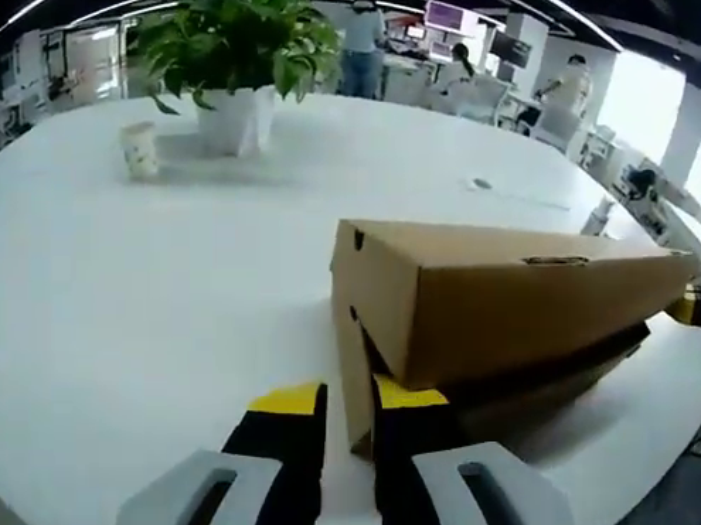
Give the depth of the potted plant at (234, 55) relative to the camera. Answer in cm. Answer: 33.7 cm.
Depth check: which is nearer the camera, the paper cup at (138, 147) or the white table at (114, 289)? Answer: The white table.
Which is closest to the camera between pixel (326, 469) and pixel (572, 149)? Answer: Pixel (326, 469).
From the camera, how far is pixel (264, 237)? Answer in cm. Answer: 33.9 cm.
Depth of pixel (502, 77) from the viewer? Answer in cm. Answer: 297.2 cm.
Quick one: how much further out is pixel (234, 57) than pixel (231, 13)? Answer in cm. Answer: 5.3 cm.
